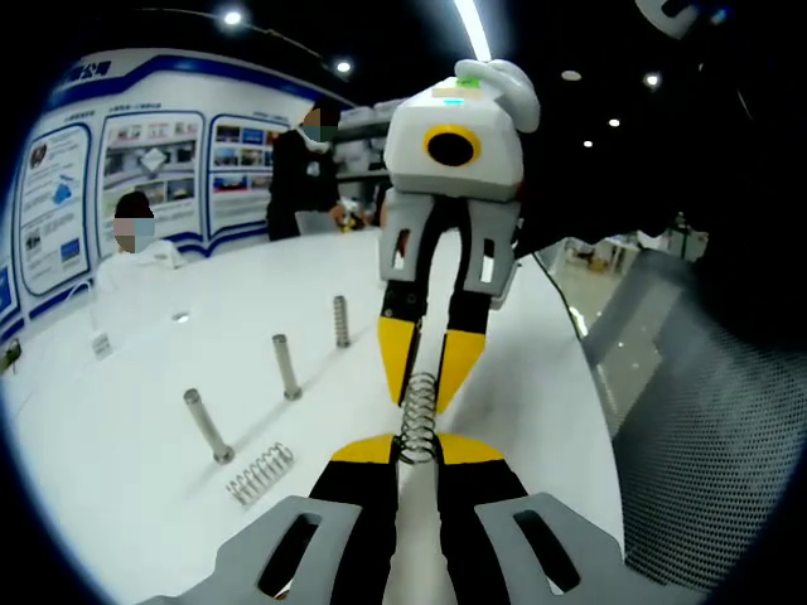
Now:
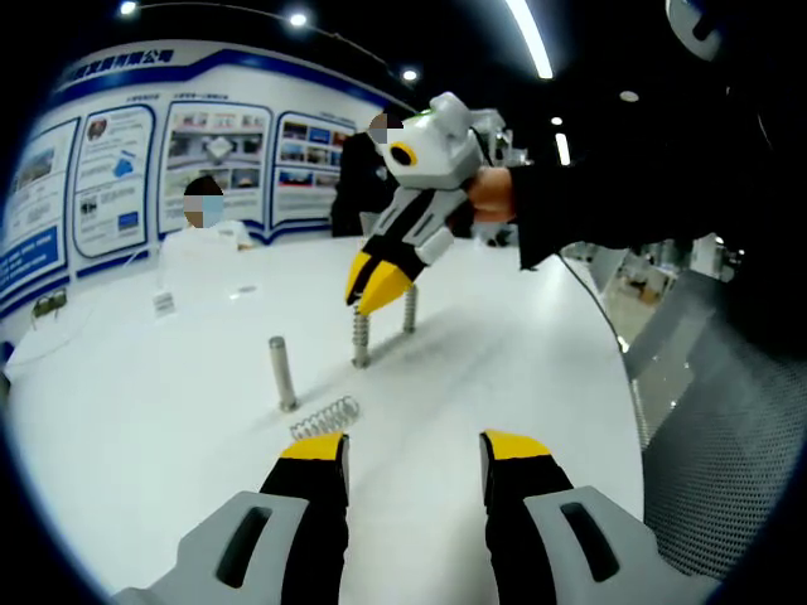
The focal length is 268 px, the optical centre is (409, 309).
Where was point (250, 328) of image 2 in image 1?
[182, 363]
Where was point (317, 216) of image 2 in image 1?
[253, 220]
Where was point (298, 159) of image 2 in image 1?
[232, 163]
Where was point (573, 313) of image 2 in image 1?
[526, 301]
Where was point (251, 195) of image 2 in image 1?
[187, 206]
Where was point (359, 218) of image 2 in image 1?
[295, 218]
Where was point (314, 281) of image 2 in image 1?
[247, 296]
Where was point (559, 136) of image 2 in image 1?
hidden
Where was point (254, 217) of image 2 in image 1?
[191, 229]
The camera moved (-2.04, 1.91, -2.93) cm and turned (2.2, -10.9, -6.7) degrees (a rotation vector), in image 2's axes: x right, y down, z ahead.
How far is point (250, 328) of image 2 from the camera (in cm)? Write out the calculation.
Same point in image 1: (182, 363)
Lens distortion: too large to triangulate
Depth: about 29.3 cm
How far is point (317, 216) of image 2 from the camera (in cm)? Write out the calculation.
Same point in image 1: (253, 220)
Lens distortion: too large to triangulate
Depth: about 236.8 cm
